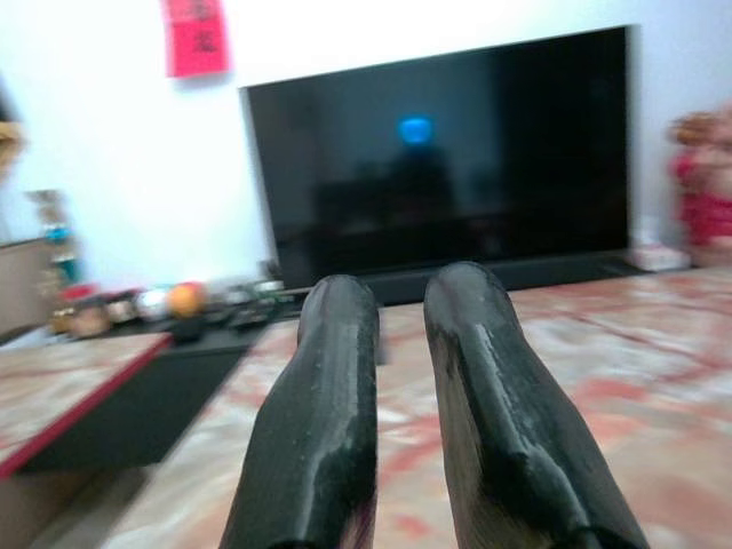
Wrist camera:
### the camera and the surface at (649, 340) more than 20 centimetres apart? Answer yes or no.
yes

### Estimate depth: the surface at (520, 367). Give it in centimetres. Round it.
Roughly 7 centimetres from the viewpoint.

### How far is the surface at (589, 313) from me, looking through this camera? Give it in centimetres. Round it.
Depth: 69 centimetres.

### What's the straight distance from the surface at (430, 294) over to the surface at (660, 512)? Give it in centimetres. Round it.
I'd say 33 centimetres.

